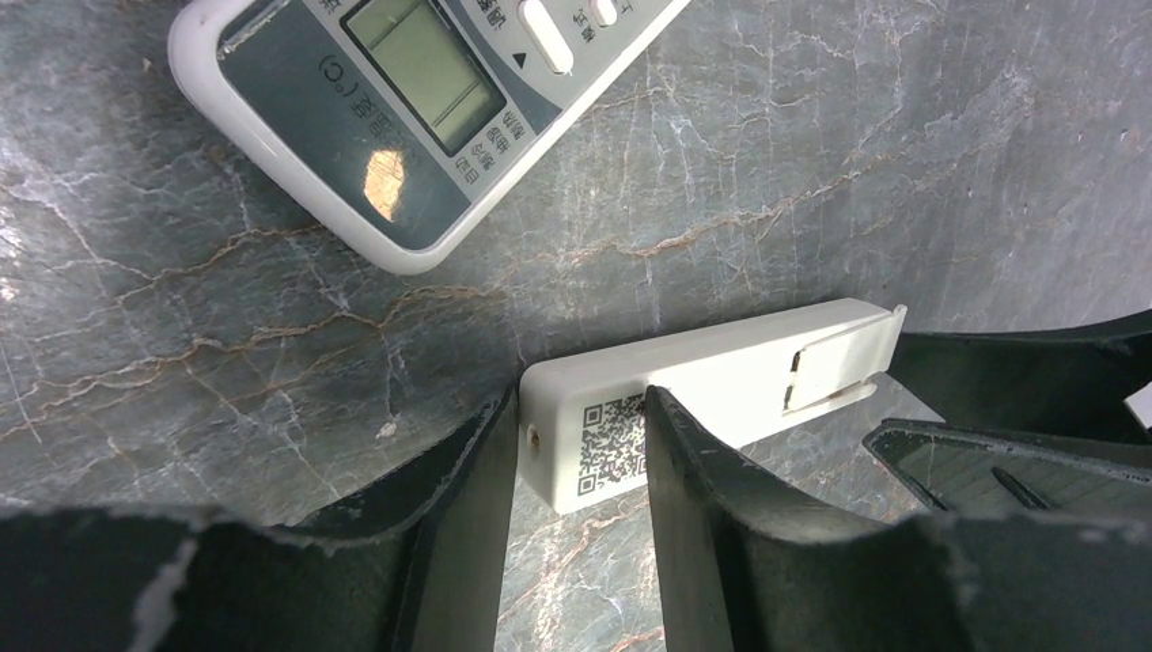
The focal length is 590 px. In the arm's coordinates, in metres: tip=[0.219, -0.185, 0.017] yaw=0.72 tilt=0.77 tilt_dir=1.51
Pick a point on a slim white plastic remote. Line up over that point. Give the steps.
Slim white plastic remote: pixel (761, 372)
Spot straight below the gripper: (577, 401)
Gap right in the picture ~ 0.061 m
Gap up in the picture ~ -0.006 m, ignoring height (the point only appears above the landing spot because of the viewpoint)
Picture right, in the arm's axes = (cos(yaw), sin(yaw)) = (cos(0.72), sin(0.72)) = (0.752, 0.659)
Picture up, in the arm's axes = (-sin(yaw), cos(yaw)) = (-0.659, 0.752)
Move = gap right * picture right + gap up * picture up = 0.061 * (0.752, 0.659) + (-0.006) * (-0.659, 0.752) = (0.050, 0.036) m
Target = tip + move = (0.219, -0.185) + (0.050, 0.036) = (0.269, -0.149) m
Length of the move = sqrt(0.050**2 + 0.036**2) = 0.062 m
Lined up already (within 0.02 m)? 0.062 >= 0.02, so no
